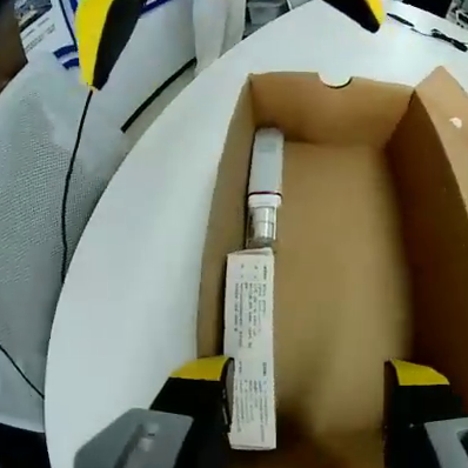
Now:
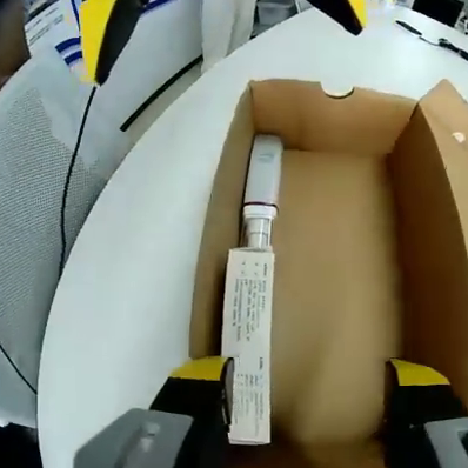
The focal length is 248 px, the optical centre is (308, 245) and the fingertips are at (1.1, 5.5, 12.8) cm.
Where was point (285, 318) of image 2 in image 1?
[289, 317]
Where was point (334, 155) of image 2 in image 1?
[335, 146]
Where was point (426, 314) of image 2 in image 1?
[434, 304]
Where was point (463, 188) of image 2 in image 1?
[465, 173]
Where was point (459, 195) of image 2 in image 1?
[461, 180]
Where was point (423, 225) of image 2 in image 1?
[427, 210]
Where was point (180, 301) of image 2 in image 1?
[184, 300]
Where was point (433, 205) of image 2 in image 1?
[436, 189]
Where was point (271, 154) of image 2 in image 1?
[272, 146]
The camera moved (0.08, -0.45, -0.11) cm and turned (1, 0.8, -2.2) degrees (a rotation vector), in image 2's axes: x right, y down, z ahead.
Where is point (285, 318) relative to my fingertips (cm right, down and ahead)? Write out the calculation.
Same point in image 1: (289, 317)
Lens distortion: small
Corrected for the turn = (289, 317) rotated by (-1, -0.8, 2.2) degrees = (283, 321)
Shift in y = 321 - 318 = 3 px, too small to triangulate
Estimated depth ≈ 18.9 cm
Right of the camera ≈ -1.8 cm
Down from the camera ≈ 5.8 cm
From the fingertips = (right, down, depth) - fingertips = (-1.8, 5.8, 18.9) - (1.1, 5.5, 12.8) = (-2.9, 0.3, 6.1) cm
Between the fingers? no
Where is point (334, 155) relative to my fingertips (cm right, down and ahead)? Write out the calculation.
Same point in image 1: (335, 146)
Lens distortion: small
Corrected for the turn = (335, 146) rotated by (-1, -0.8, 2.2) degrees = (335, 152)
Shift in y = 152 - 155 = -3 px, too small to triangulate
Estimated depth ≈ 25.2 cm
Right of the camera ≈ 2.8 cm
Down from the camera ≈ -9.6 cm
From the fingertips = (right, down, depth) - fingertips = (2.8, -9.6, 25.2) - (1.1, 5.5, 12.8) = (1.7, -15.1, 12.4) cm
Between the fingers? no
